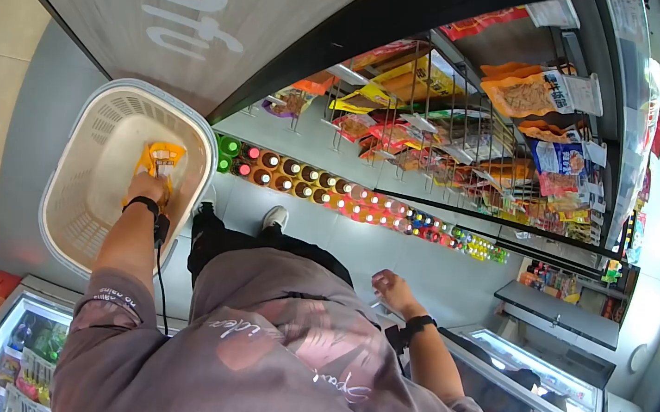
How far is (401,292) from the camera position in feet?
1.949

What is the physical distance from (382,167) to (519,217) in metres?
1.097

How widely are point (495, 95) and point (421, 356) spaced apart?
1.929 feet

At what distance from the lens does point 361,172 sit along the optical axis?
1493 mm

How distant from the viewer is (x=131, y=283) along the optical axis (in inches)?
9.97

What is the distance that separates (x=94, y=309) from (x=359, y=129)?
4.198 ft

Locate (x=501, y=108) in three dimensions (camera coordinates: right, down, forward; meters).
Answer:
(0.446, -0.234, 0.592)

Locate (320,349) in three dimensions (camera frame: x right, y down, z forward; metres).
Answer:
(-0.005, 0.160, 0.290)

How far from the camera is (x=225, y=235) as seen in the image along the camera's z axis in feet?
2.701

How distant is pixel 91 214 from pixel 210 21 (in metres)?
0.724

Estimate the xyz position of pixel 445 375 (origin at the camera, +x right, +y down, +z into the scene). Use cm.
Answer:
(22.3, 30.4, 41.9)

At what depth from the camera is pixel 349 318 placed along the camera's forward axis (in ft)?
1.204

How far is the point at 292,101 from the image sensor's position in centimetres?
107.2

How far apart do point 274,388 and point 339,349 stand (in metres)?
0.123

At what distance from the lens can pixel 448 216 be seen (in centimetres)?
209.5

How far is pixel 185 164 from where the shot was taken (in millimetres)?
693

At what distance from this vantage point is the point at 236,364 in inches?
7.81
